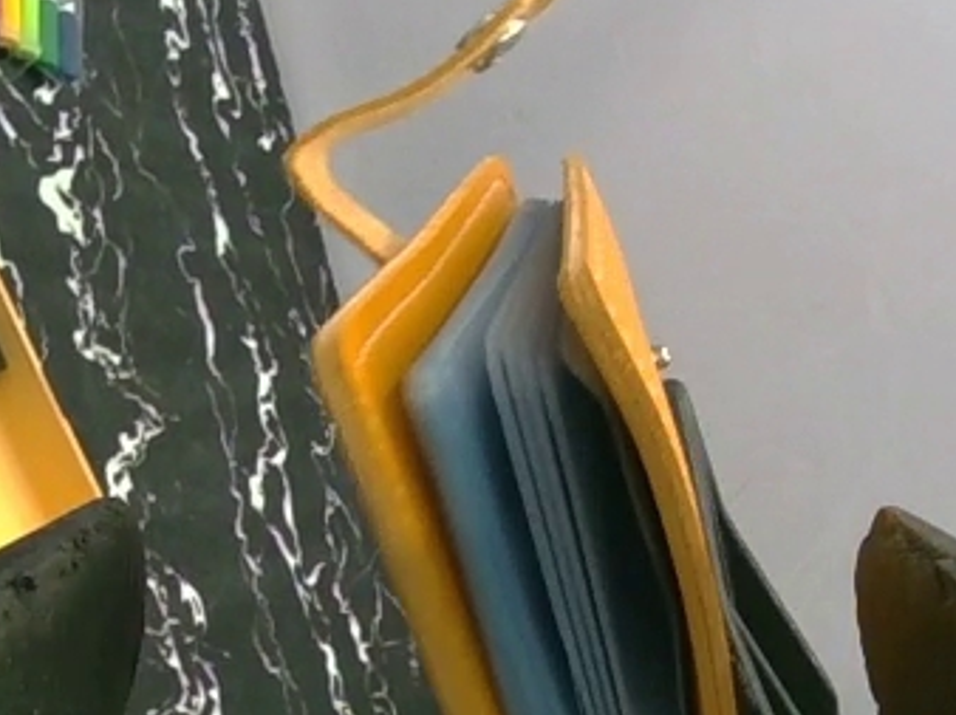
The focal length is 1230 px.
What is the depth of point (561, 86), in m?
0.803
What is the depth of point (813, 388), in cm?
74.5
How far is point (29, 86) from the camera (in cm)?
63.9
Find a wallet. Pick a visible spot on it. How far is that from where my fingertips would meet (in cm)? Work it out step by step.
Where the fingertips would meet: at (496, 527), depth ≈ 14.9 cm
Wallet: at (482, 354), depth ≈ 12.4 cm
Ahead = object depth - fingertip depth = 12.4 - 14.9 = -2.5 cm
Right of the fingertips ≈ -0.1 cm
Down from the fingertips ≈ -2.0 cm
Distance = √(ahead² + right² + down²) = √((-2.5)² + (-0.1)² + (-2.0)²) = 3.2 cm
